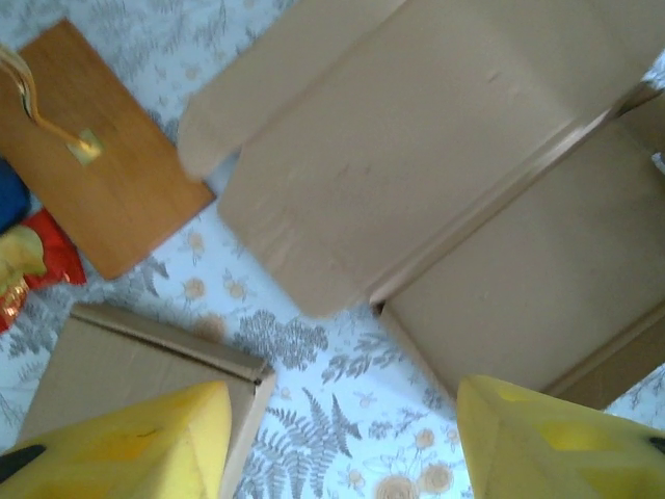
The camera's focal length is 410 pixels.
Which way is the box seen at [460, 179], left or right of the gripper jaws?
right
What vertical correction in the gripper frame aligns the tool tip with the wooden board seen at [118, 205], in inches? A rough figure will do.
down 2
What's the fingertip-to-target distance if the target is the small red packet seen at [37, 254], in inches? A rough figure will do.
14
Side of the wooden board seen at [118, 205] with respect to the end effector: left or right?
left
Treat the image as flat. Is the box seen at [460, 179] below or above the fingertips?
Above
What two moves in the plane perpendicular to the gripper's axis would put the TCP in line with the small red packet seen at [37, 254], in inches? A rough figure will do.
left 10, down 3
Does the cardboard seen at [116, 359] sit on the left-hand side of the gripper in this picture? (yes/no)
Yes
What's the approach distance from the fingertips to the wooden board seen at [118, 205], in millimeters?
265
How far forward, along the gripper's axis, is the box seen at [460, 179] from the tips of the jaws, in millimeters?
227
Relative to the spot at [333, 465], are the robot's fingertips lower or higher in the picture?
Higher
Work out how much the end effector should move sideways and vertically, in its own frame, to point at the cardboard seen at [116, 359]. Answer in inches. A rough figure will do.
left 7, down 6
